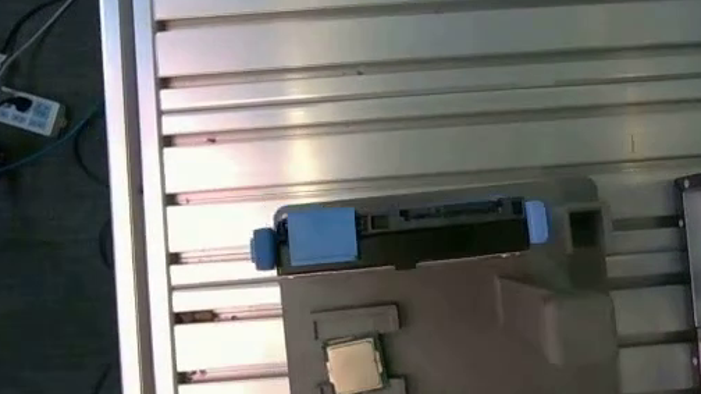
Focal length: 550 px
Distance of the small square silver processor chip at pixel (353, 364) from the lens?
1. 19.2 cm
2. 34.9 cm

2

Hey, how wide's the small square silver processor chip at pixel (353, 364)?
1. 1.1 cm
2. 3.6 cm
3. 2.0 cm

2

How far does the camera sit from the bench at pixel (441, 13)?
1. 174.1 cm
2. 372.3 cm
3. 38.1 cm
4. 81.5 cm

3

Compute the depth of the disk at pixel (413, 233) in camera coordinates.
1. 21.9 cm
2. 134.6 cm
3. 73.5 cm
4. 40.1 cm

1

